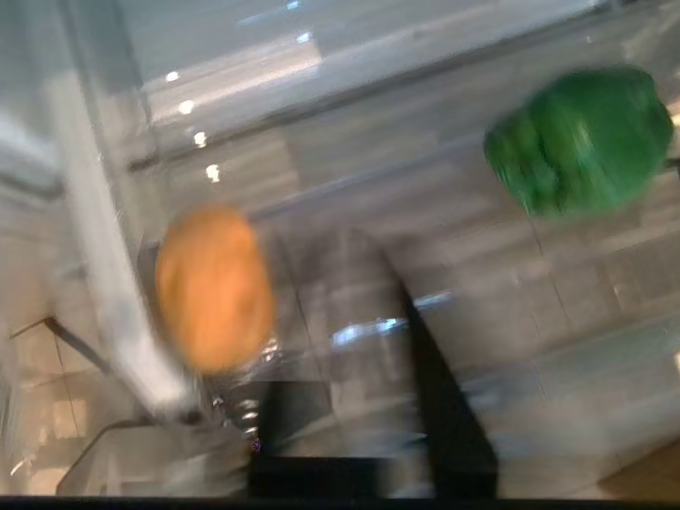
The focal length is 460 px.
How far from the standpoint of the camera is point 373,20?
295 millimetres

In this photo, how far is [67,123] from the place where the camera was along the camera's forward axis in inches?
8.97

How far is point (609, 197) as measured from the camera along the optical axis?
0.746 ft

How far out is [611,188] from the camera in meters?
0.224

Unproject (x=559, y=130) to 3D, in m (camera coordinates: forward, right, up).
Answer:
(0.222, 0.102, 0.058)

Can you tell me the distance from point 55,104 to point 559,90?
25.3 cm

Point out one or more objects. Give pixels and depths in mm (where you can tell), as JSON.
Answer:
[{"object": "pepper", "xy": [580, 142], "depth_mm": 219}, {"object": "potato", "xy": [213, 287]}]

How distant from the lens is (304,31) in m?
0.291

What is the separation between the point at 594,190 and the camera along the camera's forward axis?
22.6 centimetres

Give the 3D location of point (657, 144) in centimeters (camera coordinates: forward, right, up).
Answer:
(22.9, 15.1, 5.3)

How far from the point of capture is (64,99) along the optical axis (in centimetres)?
22.8

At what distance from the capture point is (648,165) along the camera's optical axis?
8.95 inches
